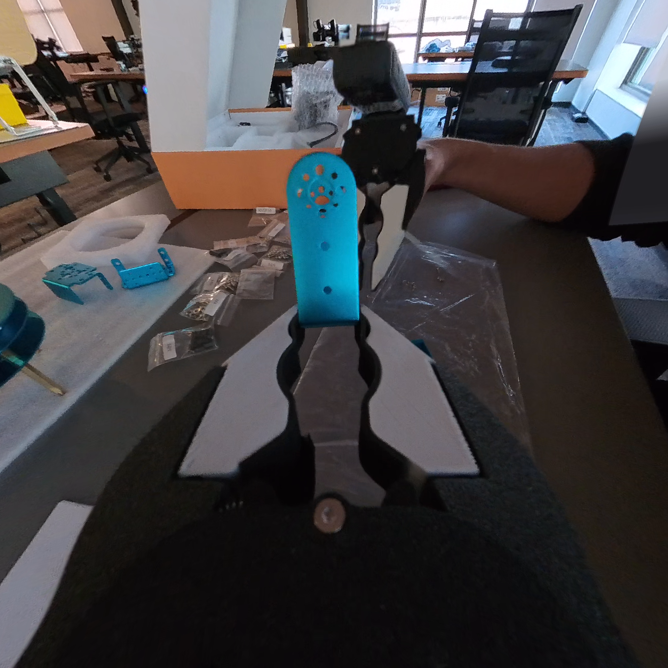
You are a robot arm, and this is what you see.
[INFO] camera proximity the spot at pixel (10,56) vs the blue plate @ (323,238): The blue plate @ (323,238).
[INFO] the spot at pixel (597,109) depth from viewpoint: 3509 millimetres.
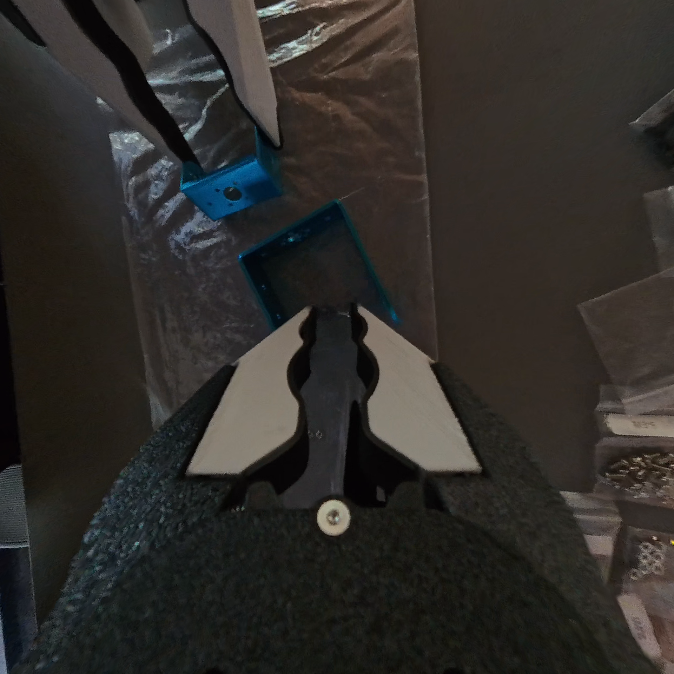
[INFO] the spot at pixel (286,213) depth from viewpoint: 156 millimetres.
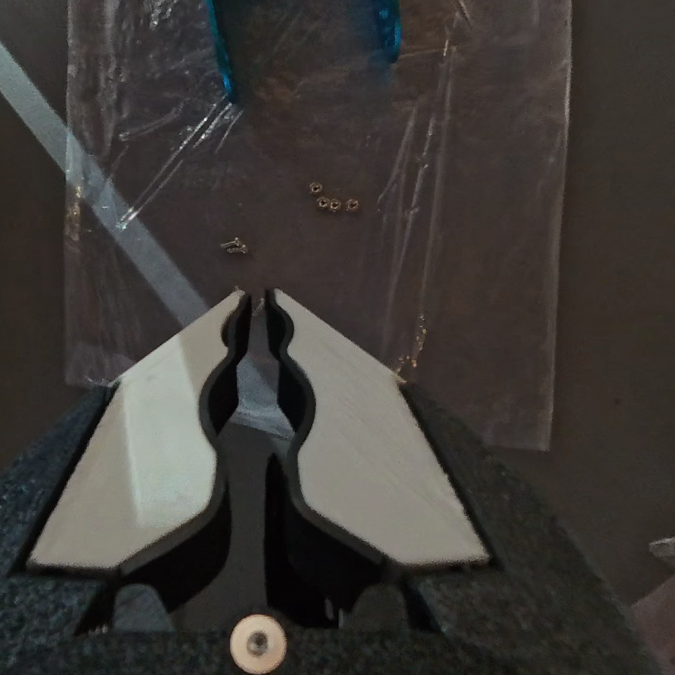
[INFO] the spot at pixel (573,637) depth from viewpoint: 61 millimetres.
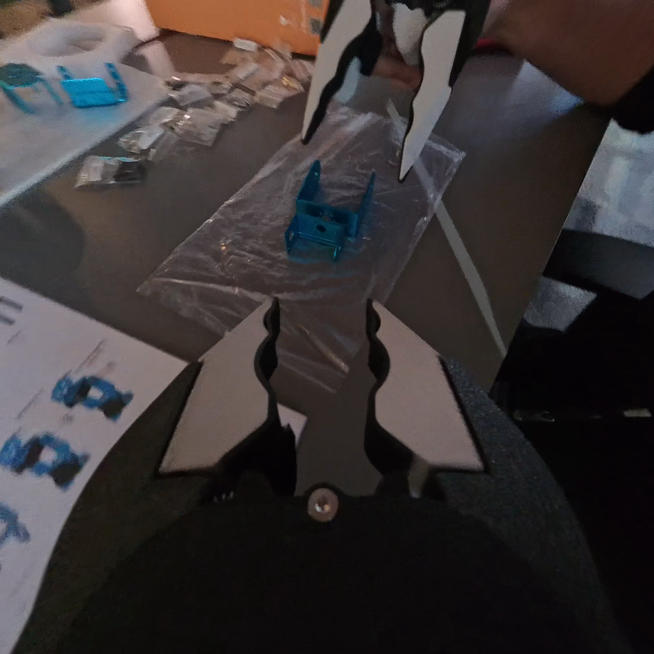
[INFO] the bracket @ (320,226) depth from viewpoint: 230 millimetres.
